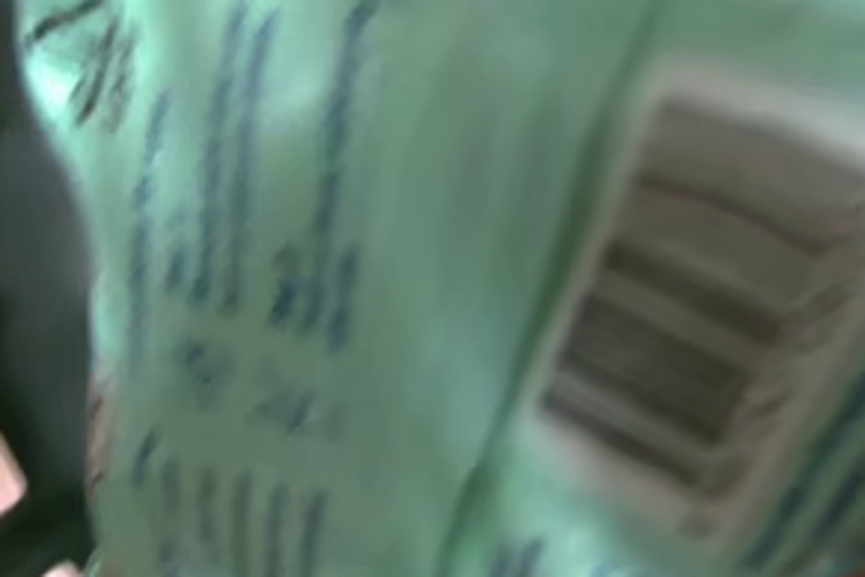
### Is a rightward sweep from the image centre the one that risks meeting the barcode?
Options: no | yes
yes

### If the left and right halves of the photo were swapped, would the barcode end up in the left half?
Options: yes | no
yes

